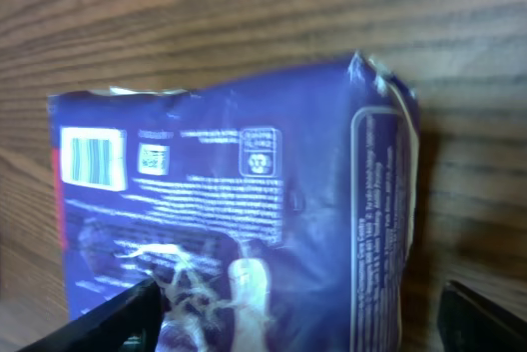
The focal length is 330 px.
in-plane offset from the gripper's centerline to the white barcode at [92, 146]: Left: 6 centimeters, up: 4 centimeters
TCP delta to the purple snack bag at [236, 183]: Left: 1 centimeter, up: 4 centimeters, back: 0 centimeters
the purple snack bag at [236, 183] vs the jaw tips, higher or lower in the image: Higher
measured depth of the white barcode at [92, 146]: 10 centimeters
